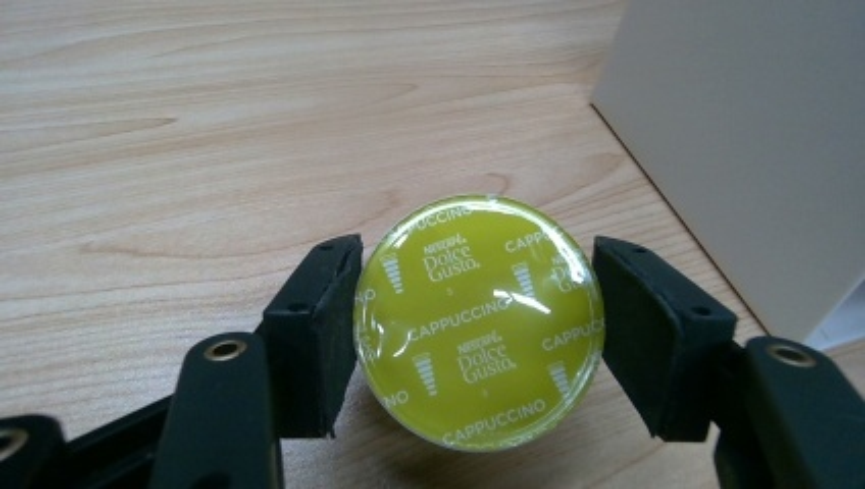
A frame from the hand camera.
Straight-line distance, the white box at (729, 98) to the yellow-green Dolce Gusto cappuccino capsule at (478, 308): 109 millimetres.
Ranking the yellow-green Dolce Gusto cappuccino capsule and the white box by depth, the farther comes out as the white box.
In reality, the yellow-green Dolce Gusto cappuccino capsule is 48 millimetres wide.
